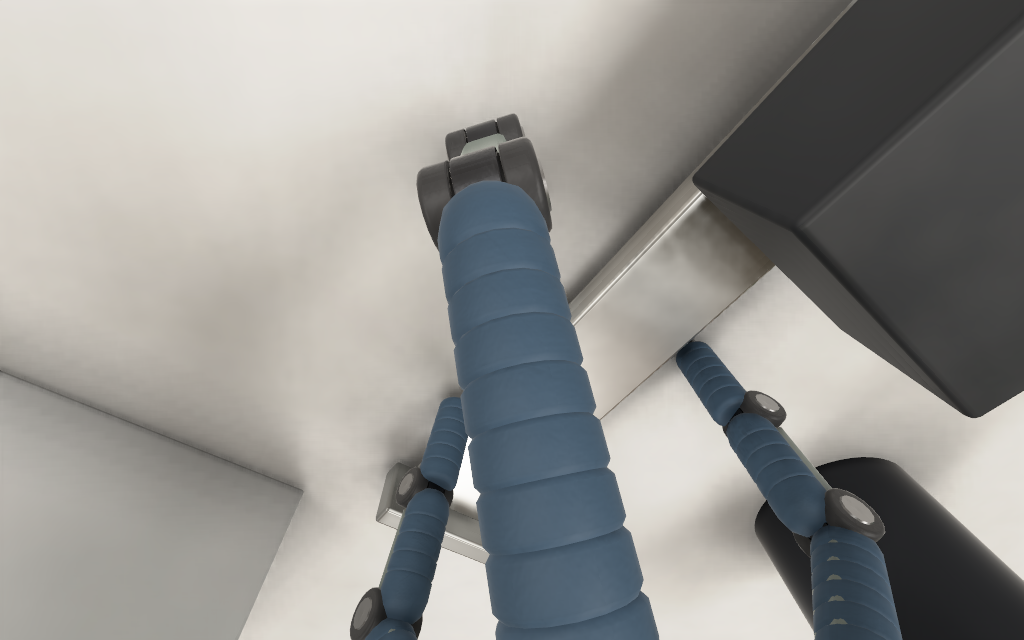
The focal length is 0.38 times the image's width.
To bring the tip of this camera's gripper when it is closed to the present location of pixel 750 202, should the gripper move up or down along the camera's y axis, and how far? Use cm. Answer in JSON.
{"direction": "up", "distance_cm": 2.7}

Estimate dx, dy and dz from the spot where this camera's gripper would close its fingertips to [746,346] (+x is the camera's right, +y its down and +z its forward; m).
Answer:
(0.092, 0.010, 0.013)

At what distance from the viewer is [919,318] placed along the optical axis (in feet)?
0.278

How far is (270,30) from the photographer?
122 millimetres

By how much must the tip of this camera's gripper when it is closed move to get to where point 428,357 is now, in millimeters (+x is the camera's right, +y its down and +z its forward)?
(-50, 14, 6)

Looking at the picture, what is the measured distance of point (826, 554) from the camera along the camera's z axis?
107 mm

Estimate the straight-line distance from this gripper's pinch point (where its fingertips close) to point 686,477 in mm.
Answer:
131

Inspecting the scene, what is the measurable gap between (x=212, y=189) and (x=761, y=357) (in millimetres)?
231

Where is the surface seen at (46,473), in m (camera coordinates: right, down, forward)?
(-0.177, 0.058, 0.159)

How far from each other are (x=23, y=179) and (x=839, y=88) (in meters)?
0.234

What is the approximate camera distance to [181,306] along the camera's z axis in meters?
0.164

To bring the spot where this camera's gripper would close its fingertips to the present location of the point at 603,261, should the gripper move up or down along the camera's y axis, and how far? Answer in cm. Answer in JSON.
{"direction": "up", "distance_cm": 2.5}

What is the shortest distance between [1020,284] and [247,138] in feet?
0.659

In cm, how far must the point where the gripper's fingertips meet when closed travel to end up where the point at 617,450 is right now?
8.8

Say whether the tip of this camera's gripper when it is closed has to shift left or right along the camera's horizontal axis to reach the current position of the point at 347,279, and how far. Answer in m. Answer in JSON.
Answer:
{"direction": "left", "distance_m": 0.077}

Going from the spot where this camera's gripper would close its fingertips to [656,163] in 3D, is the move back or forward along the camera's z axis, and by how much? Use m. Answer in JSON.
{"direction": "back", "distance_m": 0.029}

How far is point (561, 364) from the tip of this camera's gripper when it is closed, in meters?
0.129

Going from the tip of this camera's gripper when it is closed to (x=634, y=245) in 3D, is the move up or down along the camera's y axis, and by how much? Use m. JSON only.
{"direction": "up", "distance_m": 0.029}

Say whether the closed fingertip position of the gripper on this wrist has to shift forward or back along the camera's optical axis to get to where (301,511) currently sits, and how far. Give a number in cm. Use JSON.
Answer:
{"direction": "forward", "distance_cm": 5.1}

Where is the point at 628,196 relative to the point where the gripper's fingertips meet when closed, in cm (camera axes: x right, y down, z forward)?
(2.9, -4.7, -2.4)
